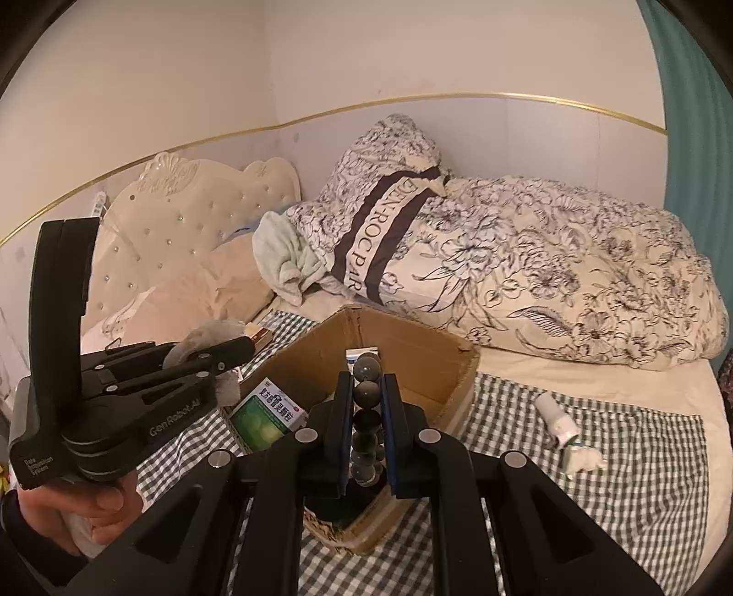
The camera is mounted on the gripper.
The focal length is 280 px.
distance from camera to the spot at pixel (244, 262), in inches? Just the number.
29.8
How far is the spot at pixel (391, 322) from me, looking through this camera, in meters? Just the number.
0.417
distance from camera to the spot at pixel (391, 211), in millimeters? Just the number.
582
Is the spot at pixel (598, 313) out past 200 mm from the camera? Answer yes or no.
Yes
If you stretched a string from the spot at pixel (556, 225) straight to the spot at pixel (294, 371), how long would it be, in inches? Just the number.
25.6
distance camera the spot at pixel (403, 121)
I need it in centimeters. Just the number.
88.3
